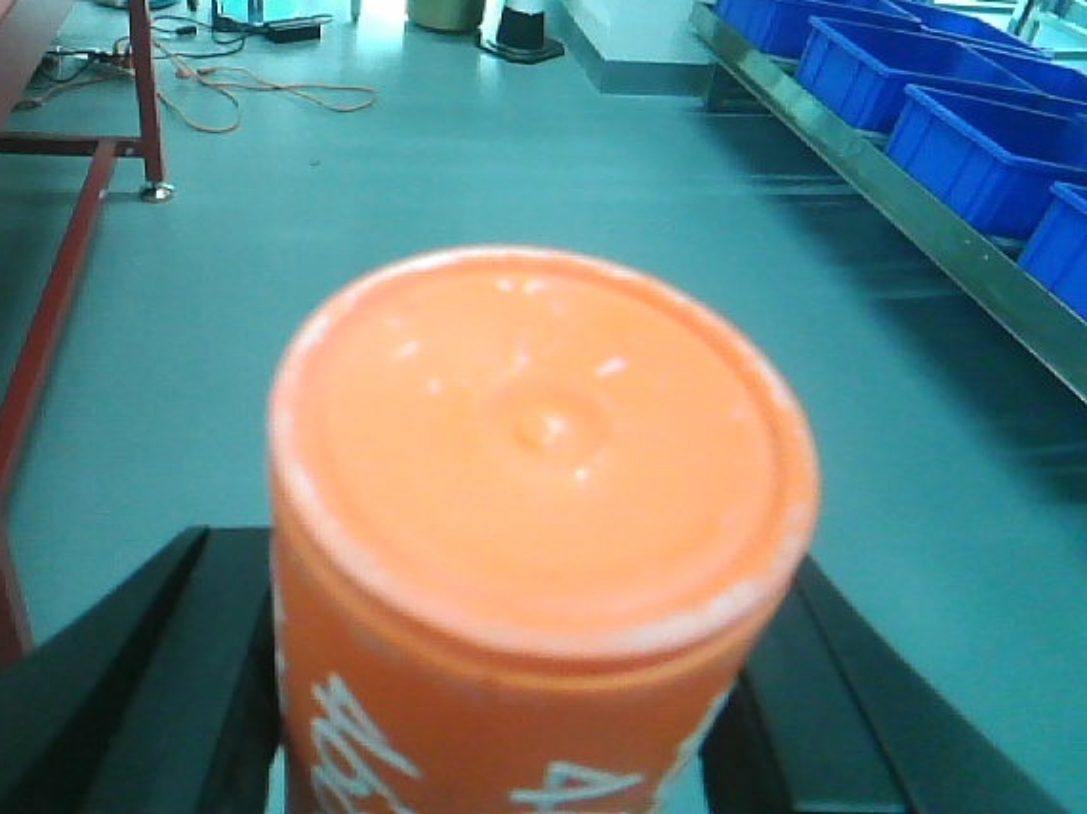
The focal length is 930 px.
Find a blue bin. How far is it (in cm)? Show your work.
Location: (1061, 256)
Edges: (1060, 183), (1060, 298)
Size in pixels = 298 - 183 = 115 px
Physical size ≈ 18.9 cm
Distance from the camera = focal length · physical size / size in pixels = 930 · 18.9 / 115 = 152.8 cm
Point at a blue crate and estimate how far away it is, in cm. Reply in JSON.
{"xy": [769, 2], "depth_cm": 243.9}
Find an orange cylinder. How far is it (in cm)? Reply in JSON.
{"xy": [544, 471], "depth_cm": 8.1}
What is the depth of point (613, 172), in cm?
257.9
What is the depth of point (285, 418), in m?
0.083
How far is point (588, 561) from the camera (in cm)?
7.5
